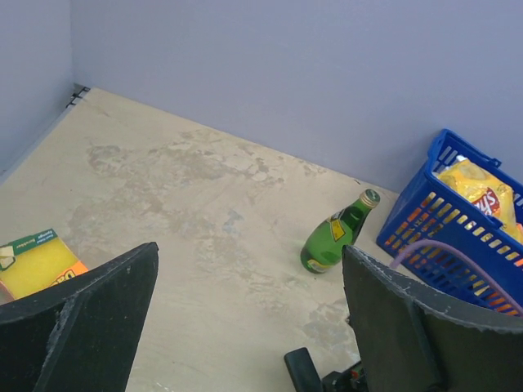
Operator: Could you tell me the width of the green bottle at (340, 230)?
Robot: Approximately 5 centimetres.
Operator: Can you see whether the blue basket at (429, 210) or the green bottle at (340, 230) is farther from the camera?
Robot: The blue basket is deeper.
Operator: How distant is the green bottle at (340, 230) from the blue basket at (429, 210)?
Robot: approx 20 centimetres
